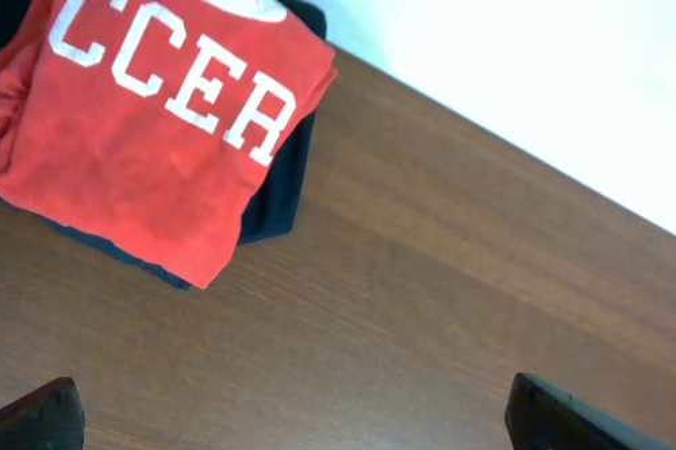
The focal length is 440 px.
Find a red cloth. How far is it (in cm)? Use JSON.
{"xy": [73, 142], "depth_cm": 25.9}
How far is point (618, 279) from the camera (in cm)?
48.1
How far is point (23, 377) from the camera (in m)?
0.341
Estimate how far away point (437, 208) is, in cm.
43.6
